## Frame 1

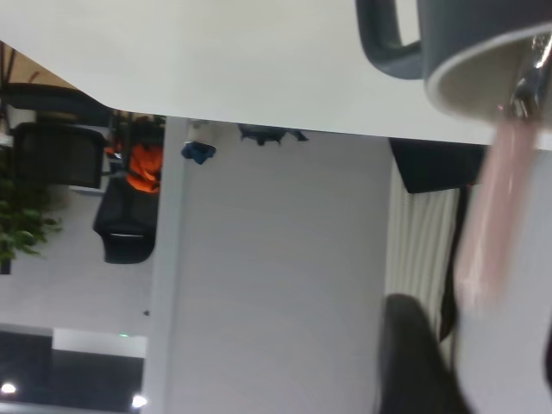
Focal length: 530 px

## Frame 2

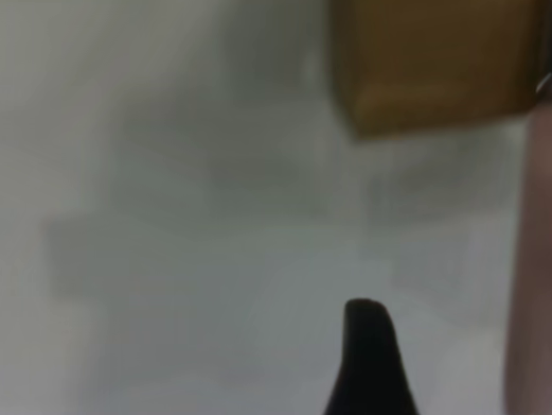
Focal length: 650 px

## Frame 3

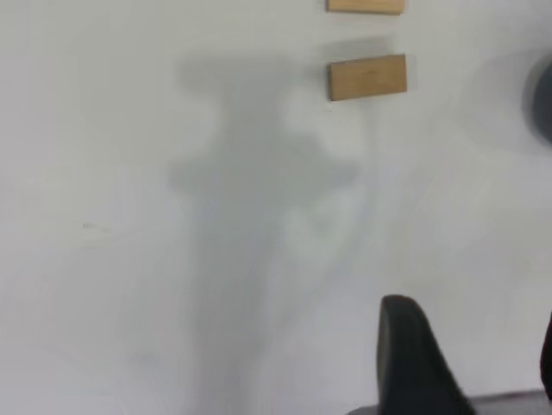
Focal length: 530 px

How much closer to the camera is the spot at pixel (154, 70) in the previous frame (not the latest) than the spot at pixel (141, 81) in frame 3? 32 cm
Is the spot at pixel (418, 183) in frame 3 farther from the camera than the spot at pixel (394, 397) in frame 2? Yes
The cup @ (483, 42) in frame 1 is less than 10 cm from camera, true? Yes
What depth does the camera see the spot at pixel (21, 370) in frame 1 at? 358 cm
